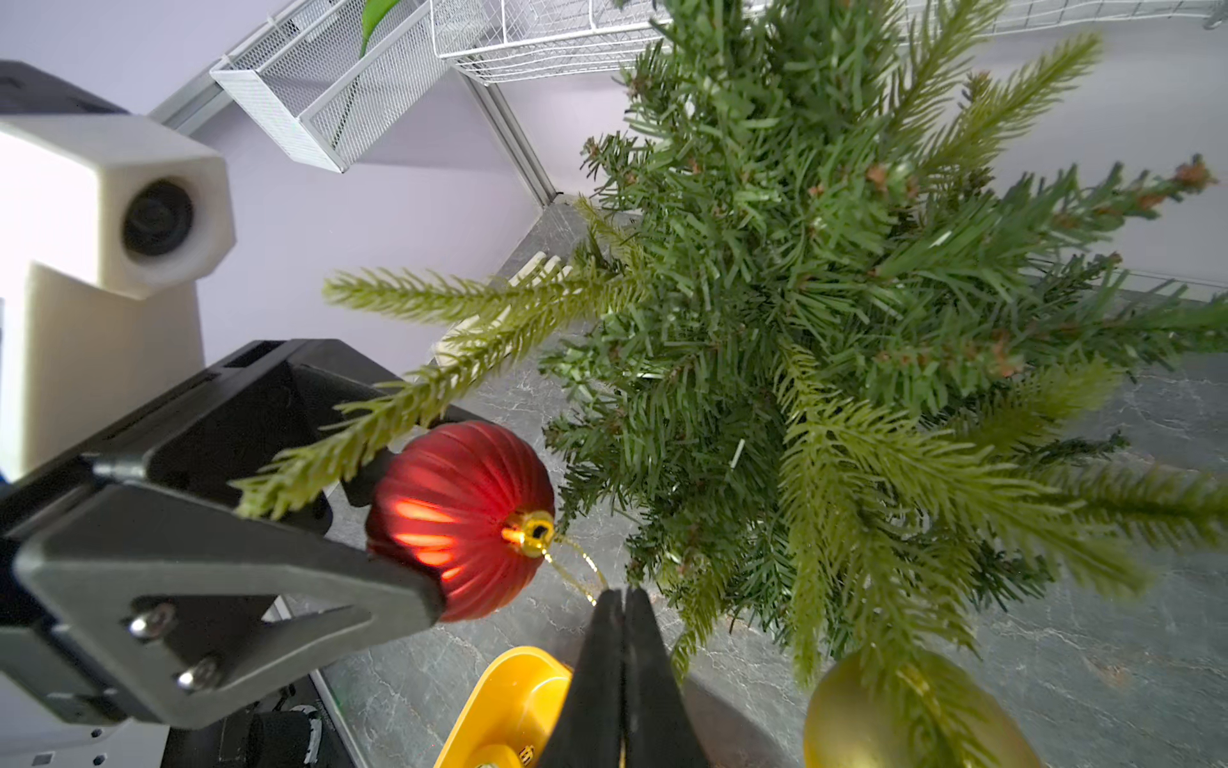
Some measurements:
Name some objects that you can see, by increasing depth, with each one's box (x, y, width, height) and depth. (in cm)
green leaf: [918, 33, 184, 144]; 14.3 cm
green artificial christmas tree: [238, 0, 990, 765]; 15.1 cm
green leaf: [946, 358, 175, 102]; 15.5 cm
yellow plastic bin: [435, 646, 137, 122]; 38.5 cm
white mesh basket: [211, 0, 235, 172]; 50.6 cm

